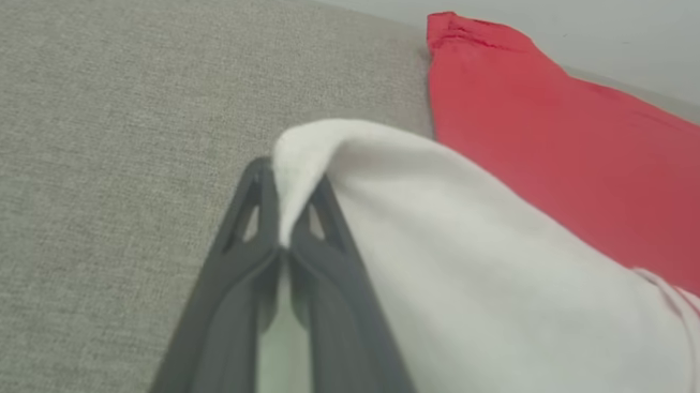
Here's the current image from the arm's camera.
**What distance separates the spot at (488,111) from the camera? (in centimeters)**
~31.2cm

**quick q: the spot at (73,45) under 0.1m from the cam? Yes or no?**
No

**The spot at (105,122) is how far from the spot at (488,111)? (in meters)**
~0.210m

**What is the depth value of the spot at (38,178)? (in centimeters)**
~18.2cm

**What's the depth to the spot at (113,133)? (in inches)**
~8.2in

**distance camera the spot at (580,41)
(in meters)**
~0.598m

